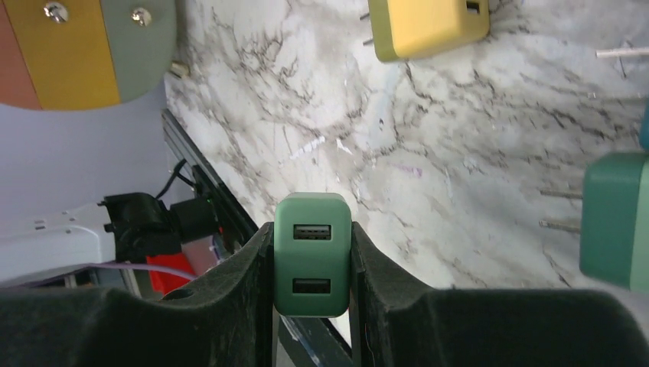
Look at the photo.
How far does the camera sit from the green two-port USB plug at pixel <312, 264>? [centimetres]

10.9 centimetres

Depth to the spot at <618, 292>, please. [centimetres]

12.7 centimetres

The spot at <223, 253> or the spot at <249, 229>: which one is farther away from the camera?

the spot at <223, 253>

